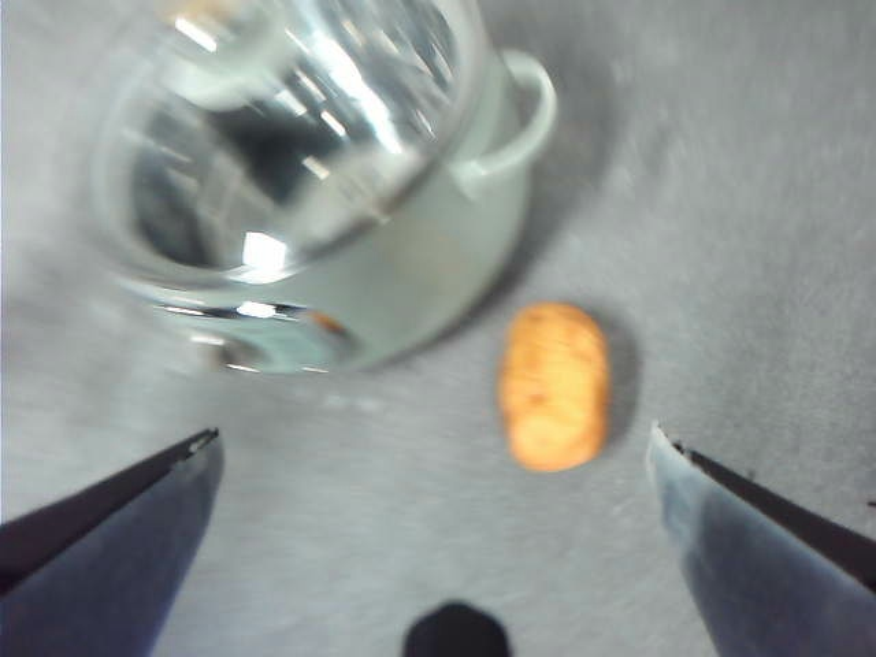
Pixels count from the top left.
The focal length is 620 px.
### Is the lid the wrong answer to 'which is more to the right in this image, the lid or the orange-brown potato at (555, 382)?'
yes

### Suppose the picture is rotated 360 degrees. Which side of the gripper would the lid then be on, left or right?
left

### To keep clear of the orange-brown potato, should the operator jog the gripper to the right or left, as seen in the camera image?
left

